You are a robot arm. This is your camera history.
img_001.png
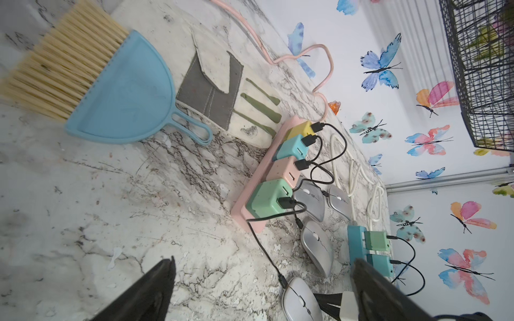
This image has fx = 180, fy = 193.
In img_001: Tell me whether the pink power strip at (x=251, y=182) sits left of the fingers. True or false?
true
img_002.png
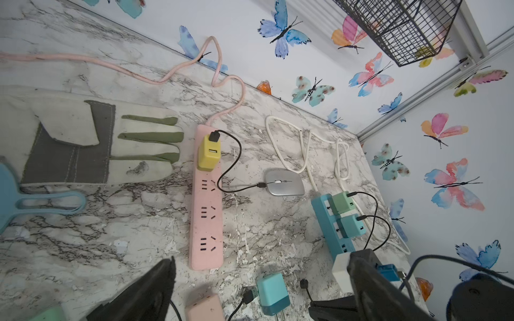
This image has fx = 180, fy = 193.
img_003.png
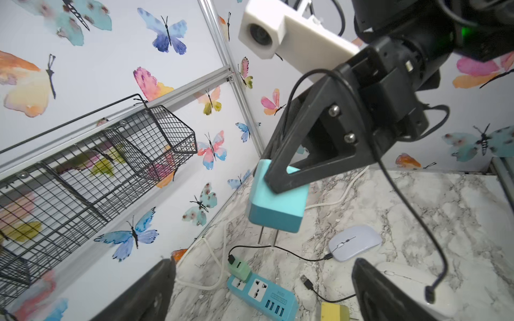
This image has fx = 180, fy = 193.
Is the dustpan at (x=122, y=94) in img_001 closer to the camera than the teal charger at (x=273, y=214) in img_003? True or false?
false
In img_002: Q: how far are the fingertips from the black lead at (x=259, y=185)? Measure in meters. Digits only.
0.283
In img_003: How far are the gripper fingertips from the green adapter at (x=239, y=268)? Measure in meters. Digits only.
0.331
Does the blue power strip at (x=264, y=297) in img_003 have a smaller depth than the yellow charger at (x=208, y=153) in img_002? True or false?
false
